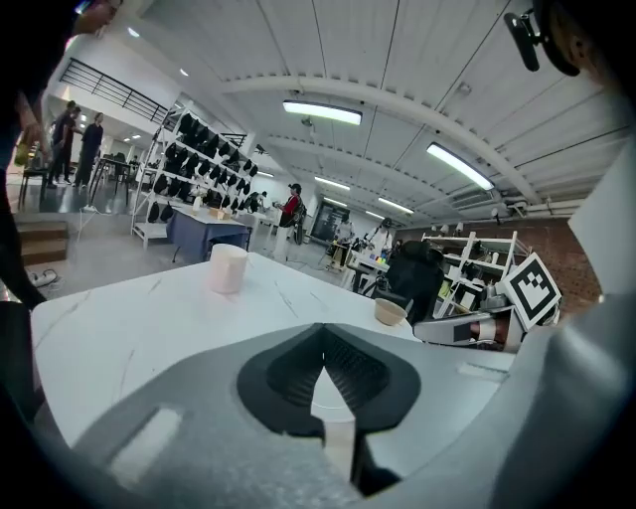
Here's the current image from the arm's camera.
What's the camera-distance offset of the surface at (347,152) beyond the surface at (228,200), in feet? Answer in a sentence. Compared with the surface at (228,200), the surface at (347,152) is farther from the lens by 2.0 ft.
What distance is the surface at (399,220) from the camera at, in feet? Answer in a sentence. The surface at (399,220) appears at a camera distance of 15.8 ft.
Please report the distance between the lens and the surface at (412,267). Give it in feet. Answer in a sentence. The estimated depth of the surface at (412,267) from the camera is 3.9 ft.
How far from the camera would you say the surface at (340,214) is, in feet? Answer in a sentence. The camera sees the surface at (340,214) at a depth of 16.7 ft.
